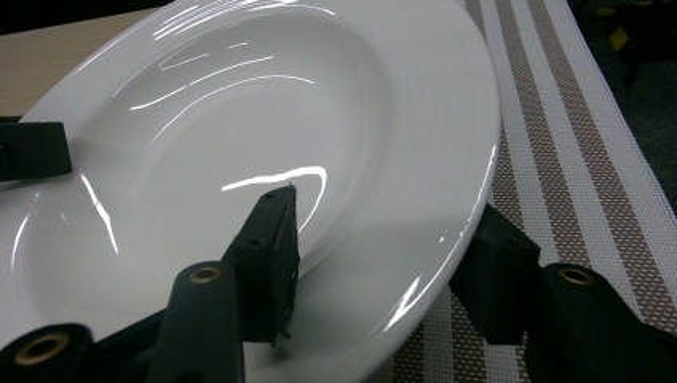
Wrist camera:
> Guess how far the spot at (636, 331) is from the lens.
5 cm
> Looking at this photo, what's the depth of the plate near (264, 120)?
16 cm
> Depth estimate for the spot at (251, 55), please.
18 cm
